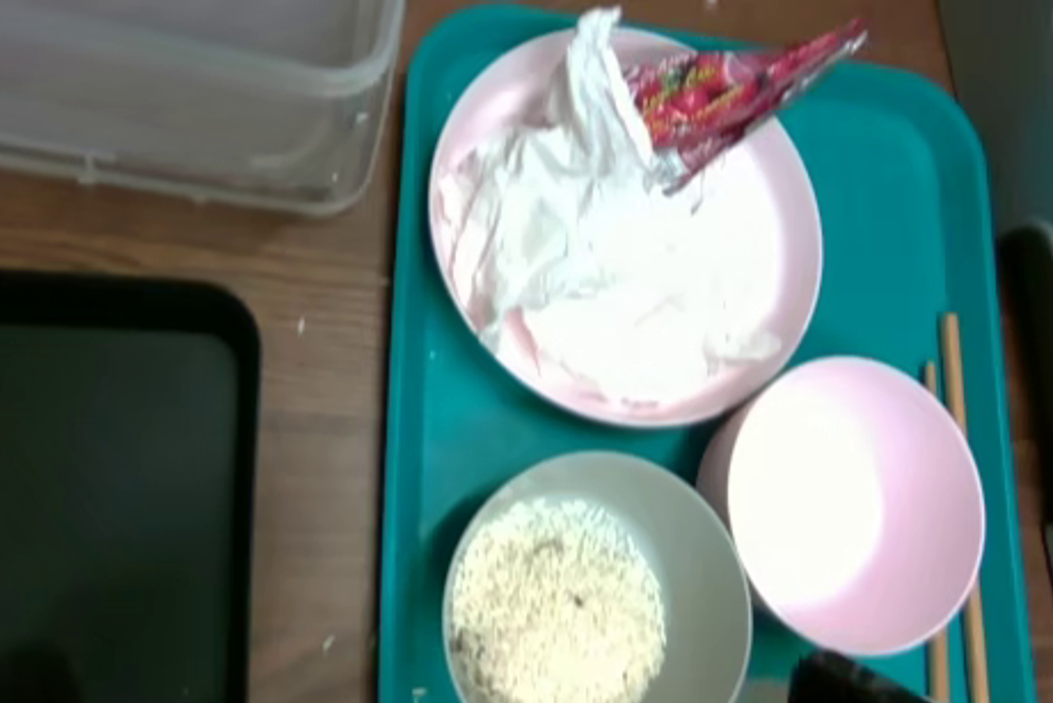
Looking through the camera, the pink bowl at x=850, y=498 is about 341 millimeters away.
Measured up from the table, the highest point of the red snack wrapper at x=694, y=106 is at 61 millimeters.
